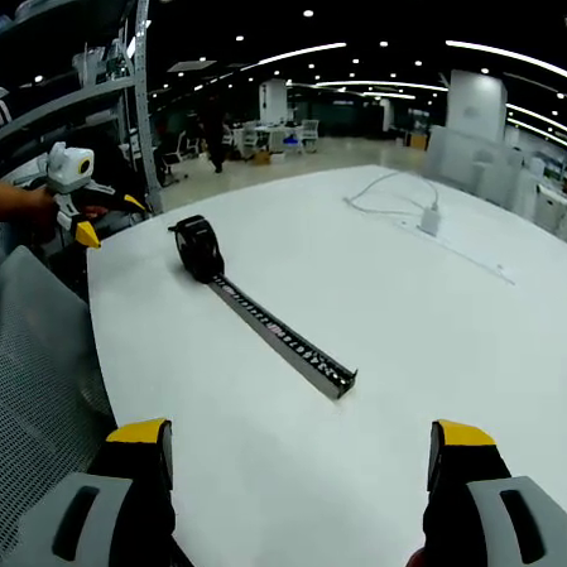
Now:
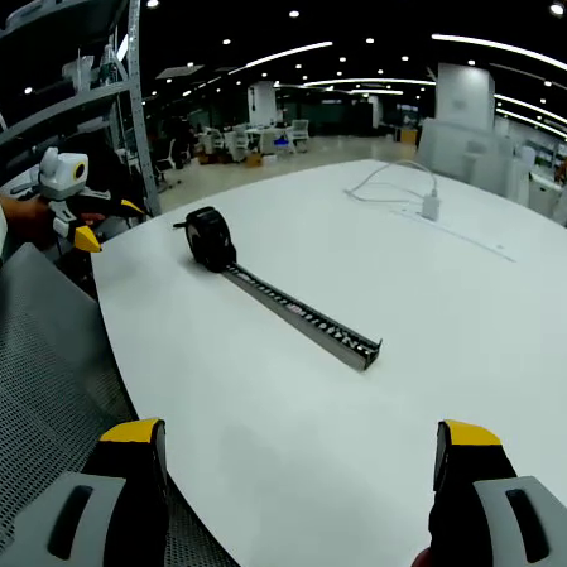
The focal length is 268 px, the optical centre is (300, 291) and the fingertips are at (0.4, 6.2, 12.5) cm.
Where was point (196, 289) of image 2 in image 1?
[183, 298]
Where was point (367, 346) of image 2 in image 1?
[342, 375]
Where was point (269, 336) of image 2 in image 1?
[249, 355]
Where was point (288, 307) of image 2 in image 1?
[268, 326]
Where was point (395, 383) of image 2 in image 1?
[373, 409]
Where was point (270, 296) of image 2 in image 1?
[252, 312]
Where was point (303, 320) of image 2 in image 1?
[282, 341]
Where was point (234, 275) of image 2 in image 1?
[219, 287]
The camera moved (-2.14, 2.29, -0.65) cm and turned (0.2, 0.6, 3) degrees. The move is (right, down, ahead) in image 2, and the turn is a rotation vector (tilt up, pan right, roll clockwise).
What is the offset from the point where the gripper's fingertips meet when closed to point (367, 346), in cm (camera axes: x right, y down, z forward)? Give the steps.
Match in image 1: (342, 375)
Lens distortion: small
With the camera's turn undone = (342, 375) rotated by (-0.2, -0.6, -3) degrees = (344, 374)
Shift in y = 374 - 346 = 28 px
Pixels from centre = 374 - 291 = 83 px
Depth = (focal length · move down - pixels from centre · move ahead) / shift = (268 · 2.29 - 83 · (-0.65)) / 28 = (613.72 - (-53.95)) / 28 = 667.67 / 28 = 23.8 cm
Right of the camera ≈ 6.1 cm
Down from the camera ≈ 5.1 cm
From the fingertips = (right, down, depth) - fingertips = (6.1, 5.1, 23.8) - (0.4, 6.2, 12.5) = (5.7, -1.1, 11.3) cm
Would closing now pinch that exact spot? no
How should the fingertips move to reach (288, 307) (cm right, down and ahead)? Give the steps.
Match in image 1: (268, 326)
Lens distortion: small
With the camera's turn undone = (268, 326) rotated by (-0.2, -0.6, -3) degrees = (267, 329)
Shift in y = 329 - 307 = 22 px
Pixels from centre = 329 - 291 = 38 px
Depth = (focal length · move down - pixels from centre · move ahead) / shift = (268 · 2.29 - 38 · (-0.65)) / 22 = (613.72 - (-24.7)) / 22 = 638.42 / 22 = 29.0 cm
Right of the camera = (x - centre x) · depth / focal length = (288 - 300) · 29.0 / 268 = -1.3 cm
Down from the camera = (y - centre y) · depth / focal length = (307 - 291) · 29.0 / 268 = 1.7 cm
From the fingertips = (right, down, depth) - fingertips = (-1.3, 1.7, 29.0) - (0.4, 6.2, 12.5) = (-1.7, -4.5, 16.5) cm
Would closing now pinch that exact spot? no
